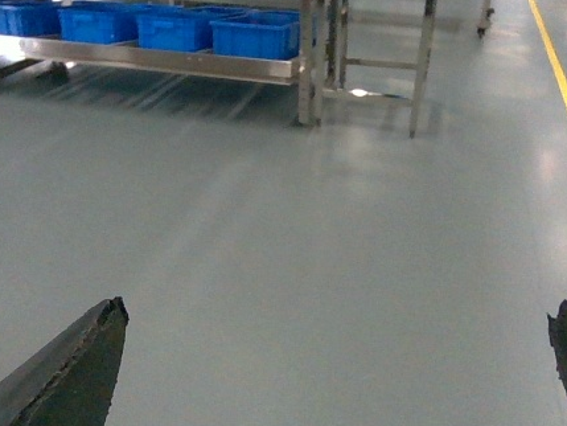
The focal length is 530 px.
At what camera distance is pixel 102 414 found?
0.091 meters

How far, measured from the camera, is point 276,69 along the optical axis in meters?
2.367

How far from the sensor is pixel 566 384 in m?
0.096

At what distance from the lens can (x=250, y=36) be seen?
235.2 cm

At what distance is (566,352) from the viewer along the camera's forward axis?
0.096 m

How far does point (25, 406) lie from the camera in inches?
2.80

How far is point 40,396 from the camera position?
0.073 m

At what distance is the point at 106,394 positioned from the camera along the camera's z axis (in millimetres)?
93
